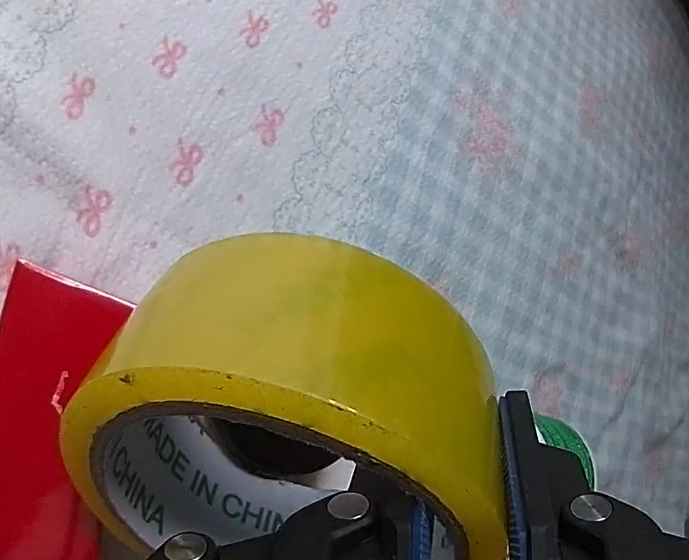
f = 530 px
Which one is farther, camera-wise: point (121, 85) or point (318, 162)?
point (318, 162)
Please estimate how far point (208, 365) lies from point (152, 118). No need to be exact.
approximately 5 in
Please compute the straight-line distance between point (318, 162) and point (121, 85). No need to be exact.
approximately 3 in
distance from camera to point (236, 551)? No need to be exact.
approximately 3 in
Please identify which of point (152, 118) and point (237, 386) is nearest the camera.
point (237, 386)
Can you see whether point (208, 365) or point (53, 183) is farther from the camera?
point (53, 183)
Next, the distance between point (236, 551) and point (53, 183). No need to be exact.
approximately 5 in
